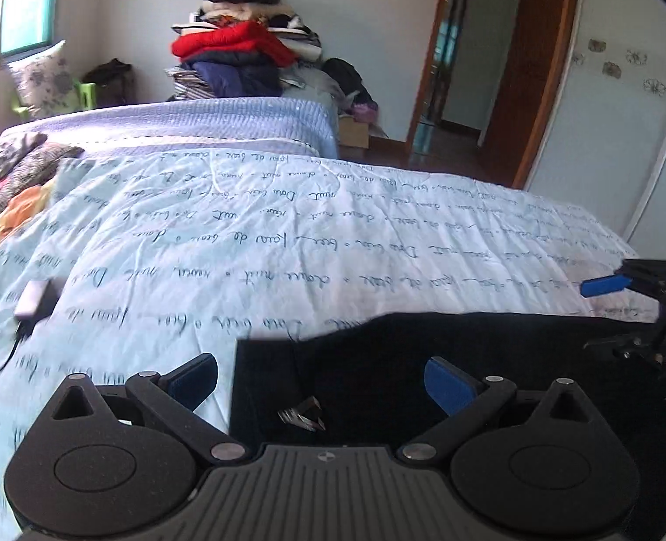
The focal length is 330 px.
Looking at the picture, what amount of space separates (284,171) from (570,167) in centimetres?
137.5

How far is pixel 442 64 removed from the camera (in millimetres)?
3469

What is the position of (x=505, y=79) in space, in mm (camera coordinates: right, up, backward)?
(1484, 1645, -2156)

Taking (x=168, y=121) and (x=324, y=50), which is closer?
(x=168, y=121)

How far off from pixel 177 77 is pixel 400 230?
165.0 centimetres

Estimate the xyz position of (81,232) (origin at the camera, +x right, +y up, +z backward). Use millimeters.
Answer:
(-346, 55, -350)

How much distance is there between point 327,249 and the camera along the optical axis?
38.6 cm

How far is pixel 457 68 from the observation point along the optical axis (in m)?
3.307

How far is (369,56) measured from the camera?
2.014 metres

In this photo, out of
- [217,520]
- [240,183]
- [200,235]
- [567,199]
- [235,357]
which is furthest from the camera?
[567,199]

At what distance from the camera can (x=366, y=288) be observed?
0.341m

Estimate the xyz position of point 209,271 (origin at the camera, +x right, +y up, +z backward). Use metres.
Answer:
(-0.128, 0.000, -0.322)

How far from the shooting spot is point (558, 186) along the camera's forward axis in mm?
1258

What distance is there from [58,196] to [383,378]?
1.871ft

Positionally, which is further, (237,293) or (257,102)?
(257,102)

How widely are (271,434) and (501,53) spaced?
4.566 meters

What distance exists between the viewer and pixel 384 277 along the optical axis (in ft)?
1.184

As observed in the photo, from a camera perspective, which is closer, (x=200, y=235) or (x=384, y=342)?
(x=384, y=342)

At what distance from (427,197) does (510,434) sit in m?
0.533

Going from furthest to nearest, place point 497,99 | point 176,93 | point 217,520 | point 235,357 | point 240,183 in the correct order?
point 497,99 → point 176,93 → point 240,183 → point 235,357 → point 217,520

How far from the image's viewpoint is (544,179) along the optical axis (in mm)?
1371

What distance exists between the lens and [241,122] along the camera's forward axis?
0.867 m

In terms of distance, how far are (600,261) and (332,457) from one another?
0.703 metres
